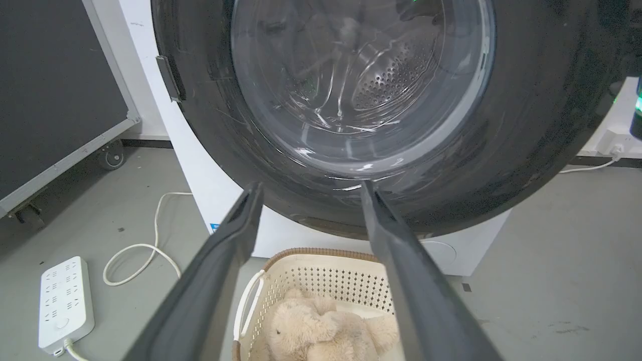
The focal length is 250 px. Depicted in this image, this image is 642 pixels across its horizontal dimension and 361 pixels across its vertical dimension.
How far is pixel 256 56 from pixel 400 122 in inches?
9.30

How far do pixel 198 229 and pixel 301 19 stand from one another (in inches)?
25.46

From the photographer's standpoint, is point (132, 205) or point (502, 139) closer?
point (502, 139)

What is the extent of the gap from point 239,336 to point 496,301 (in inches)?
21.31

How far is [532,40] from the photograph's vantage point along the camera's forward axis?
24.7 centimetres

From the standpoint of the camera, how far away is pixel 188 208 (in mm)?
811

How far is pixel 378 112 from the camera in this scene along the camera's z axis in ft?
1.26

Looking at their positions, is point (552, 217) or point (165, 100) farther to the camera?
point (552, 217)

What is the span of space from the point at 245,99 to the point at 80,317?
60.6 cm

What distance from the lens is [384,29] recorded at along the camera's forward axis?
0.32m

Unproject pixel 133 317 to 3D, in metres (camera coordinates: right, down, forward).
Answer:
(-0.412, 0.320, 0.531)

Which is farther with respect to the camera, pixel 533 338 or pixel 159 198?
pixel 159 198

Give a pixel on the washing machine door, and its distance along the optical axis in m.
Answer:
(527, 126), 0.280 m

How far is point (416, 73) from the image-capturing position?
0.34 meters

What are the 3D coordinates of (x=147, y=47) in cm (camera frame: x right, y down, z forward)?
(-24.4, -18.3, 34.2)

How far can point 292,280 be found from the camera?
0.50 meters

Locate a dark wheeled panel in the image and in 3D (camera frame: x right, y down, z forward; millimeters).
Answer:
[60, 100], at (-858, -252, 776)

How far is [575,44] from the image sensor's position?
0.23 m

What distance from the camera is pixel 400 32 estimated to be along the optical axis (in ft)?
1.05
